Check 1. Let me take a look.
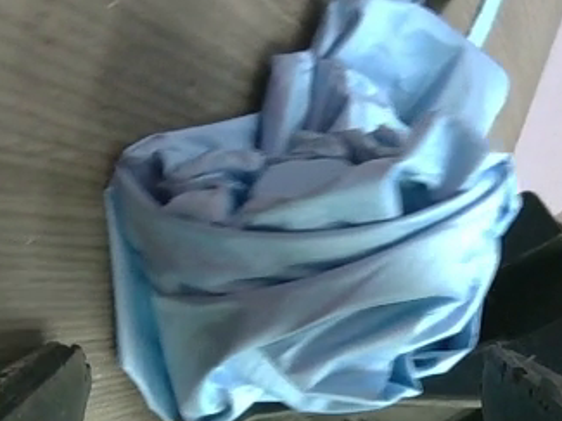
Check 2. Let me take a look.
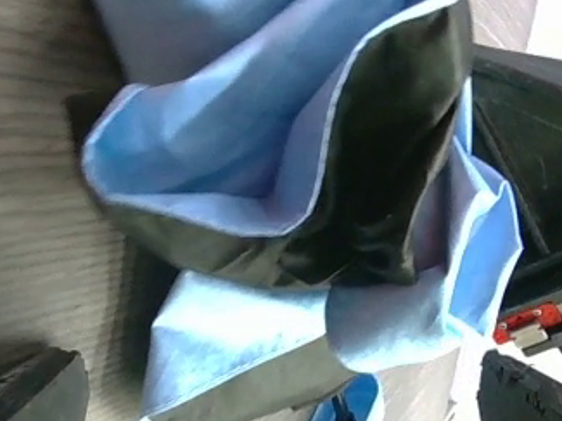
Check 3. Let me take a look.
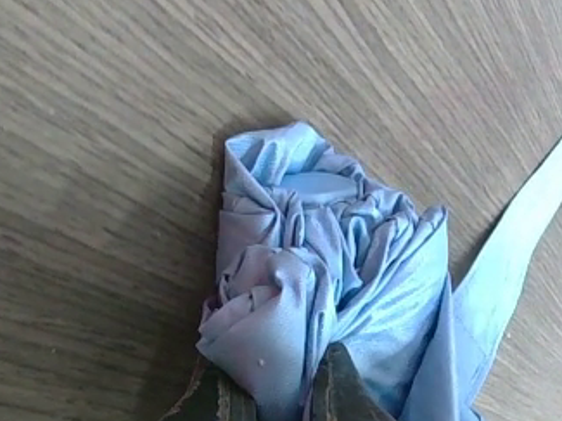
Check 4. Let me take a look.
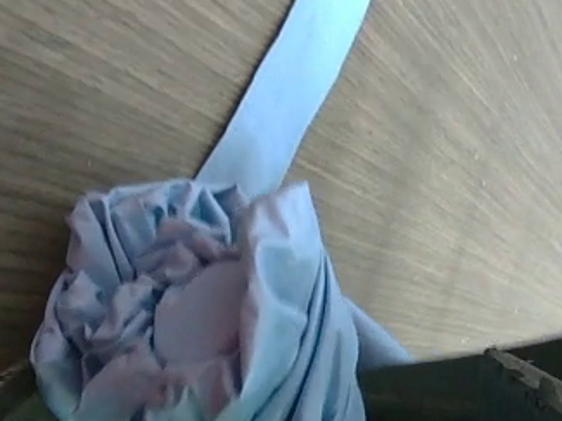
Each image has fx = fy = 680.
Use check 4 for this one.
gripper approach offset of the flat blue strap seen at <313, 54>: 3.9 inches.
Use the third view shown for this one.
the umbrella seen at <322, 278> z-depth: 5.1 inches.
